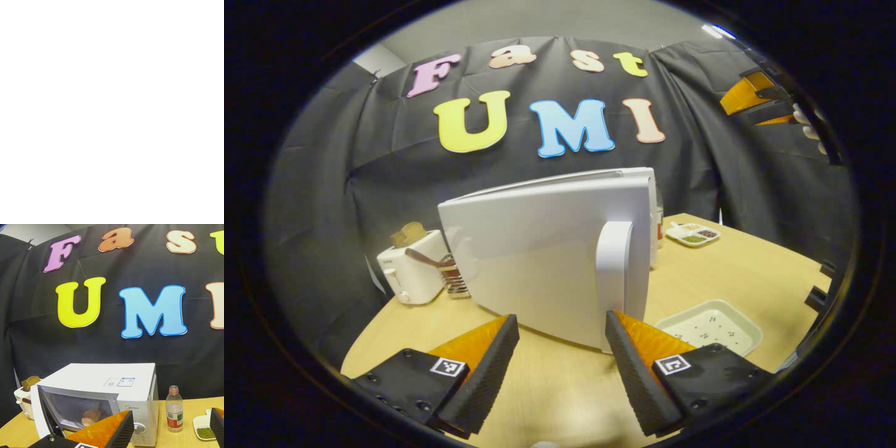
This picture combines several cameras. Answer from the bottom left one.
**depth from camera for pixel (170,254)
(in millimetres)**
713 millimetres

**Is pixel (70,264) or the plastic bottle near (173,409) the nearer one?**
the plastic bottle near (173,409)

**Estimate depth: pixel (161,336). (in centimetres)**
74.0 centimetres

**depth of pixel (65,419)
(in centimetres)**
52.1 centimetres

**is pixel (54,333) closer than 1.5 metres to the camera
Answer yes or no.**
yes

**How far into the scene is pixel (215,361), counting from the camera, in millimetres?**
640 millimetres

